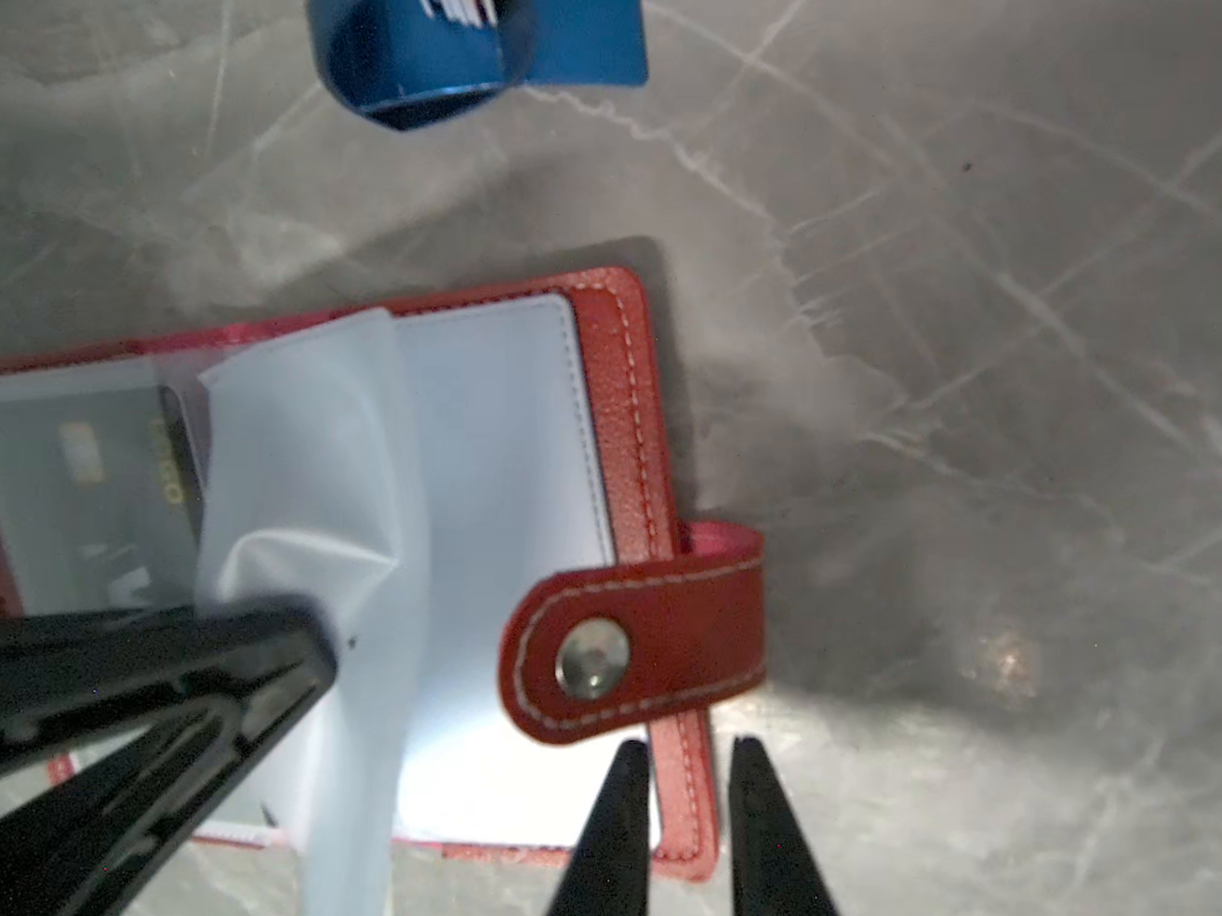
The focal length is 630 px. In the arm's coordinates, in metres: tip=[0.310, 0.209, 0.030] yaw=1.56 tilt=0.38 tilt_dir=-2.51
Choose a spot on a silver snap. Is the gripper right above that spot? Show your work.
Silver snap: pixel (597, 646)
Spot straight below the gripper: (694, 697)
Gap right in the picture ≈ -0.007 m
Gap up in the picture ≈ 0.025 m
Picture right, in the arm's axes = (cos(yaw), sin(yaw)) = (cos(1.56), sin(1.56)) = (0.011, 1.000)
Picture up, in the arm's axes = (-sin(yaw), cos(yaw)) = (-1.000, 0.011)
Move = gap right * picture right + gap up * picture up = -0.007 * (0.011, 1.000) + 0.025 * (-1.000, 0.011) = (-0.025, -0.007) m
Target = tip + move = (0.310, 0.209) + (-0.025, -0.007) = (0.285, 0.202) m
Length of the move = sqrt((-0.025)^2 + (-0.007)^2) = 0.026 m
Lined up (within 0.02 m)? 0.026 >= 0.02, so no
